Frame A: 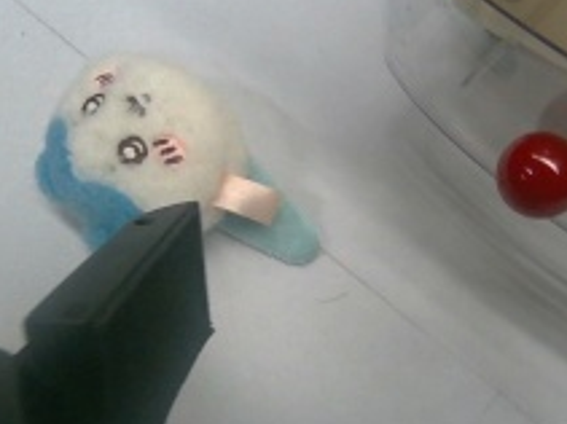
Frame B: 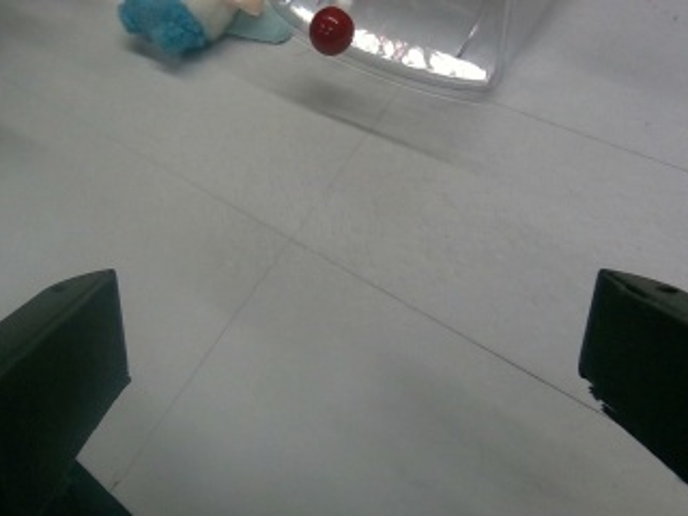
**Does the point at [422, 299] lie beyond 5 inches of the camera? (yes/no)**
Yes.

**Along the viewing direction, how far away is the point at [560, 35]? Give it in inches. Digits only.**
8.1

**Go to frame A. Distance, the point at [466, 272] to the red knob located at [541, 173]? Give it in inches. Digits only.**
2.2

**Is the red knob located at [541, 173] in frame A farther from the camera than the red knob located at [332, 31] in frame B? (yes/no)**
No.

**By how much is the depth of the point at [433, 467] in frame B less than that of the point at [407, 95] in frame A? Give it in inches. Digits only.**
1.6

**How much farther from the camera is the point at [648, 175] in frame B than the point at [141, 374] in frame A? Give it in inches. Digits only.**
3.9

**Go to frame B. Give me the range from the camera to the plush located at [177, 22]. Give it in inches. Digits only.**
8.1

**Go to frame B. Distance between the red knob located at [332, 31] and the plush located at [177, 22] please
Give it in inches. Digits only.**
3.2

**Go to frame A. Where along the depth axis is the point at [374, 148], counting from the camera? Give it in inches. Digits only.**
7.2

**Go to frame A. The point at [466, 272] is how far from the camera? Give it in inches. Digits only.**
6.4

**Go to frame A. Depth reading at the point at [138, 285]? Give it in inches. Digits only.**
3.0

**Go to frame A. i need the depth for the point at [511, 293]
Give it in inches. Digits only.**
6.2

